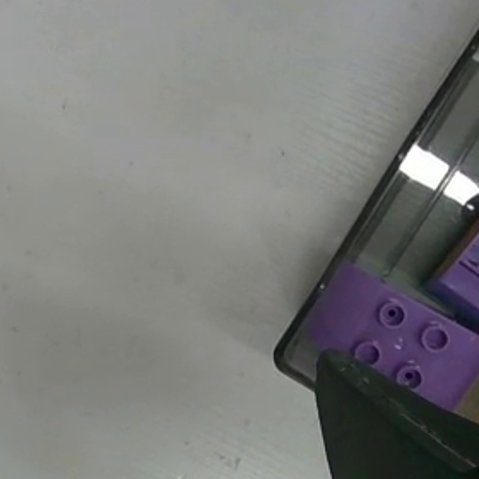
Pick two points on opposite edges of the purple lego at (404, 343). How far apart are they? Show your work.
Real size ≈ 5.8 cm
Edges: (321, 297), (472, 382)
Apparent size = √((472 − 321)² + (382 − 297)²) = 173 px
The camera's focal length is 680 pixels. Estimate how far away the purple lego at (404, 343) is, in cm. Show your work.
Depth = focal length × real size ÷ apparent size = 680 × 5.8 ÷ 173 = 22.8 cm
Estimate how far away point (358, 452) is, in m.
0.12
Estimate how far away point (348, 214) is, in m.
0.27
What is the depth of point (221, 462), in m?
0.29
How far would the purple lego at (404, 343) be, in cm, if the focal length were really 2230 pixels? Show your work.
Depth = focal length × real size ÷ apparent size = 2230 × 5.8 ÷ 173 = 74.8 cm
